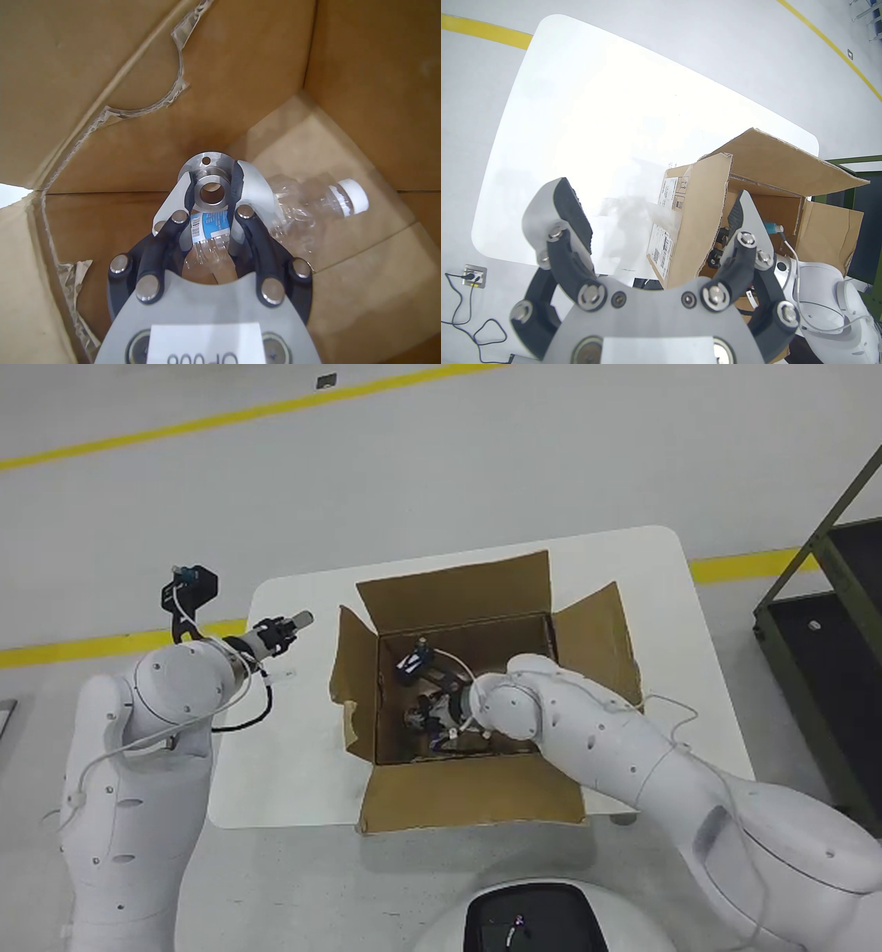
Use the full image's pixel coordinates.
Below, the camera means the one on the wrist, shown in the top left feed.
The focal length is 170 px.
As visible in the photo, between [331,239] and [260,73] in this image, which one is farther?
[331,239]

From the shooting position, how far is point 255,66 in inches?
4.84

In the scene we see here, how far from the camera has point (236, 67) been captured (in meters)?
0.12

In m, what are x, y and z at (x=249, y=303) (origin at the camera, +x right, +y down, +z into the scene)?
(0.012, 0.044, 0.054)

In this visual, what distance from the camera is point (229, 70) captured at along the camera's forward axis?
115mm

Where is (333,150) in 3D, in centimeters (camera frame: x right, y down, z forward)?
(12.7, -2.6, 17.0)

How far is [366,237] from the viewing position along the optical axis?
152mm

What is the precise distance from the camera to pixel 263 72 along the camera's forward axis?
0.441 ft

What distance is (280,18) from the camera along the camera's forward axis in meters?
0.10

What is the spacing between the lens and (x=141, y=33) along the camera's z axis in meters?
0.07

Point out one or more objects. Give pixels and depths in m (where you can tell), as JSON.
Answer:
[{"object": "box", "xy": [241, 69], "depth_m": 0.119}, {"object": "metal flange", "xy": [207, 161]}]

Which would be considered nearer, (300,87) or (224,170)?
(224,170)

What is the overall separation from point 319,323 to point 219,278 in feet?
0.39

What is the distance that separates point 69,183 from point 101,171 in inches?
0.96

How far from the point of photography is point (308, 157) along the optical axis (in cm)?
18.0

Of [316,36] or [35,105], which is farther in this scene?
[316,36]

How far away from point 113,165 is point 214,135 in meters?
0.10

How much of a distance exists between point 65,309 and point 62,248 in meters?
0.04
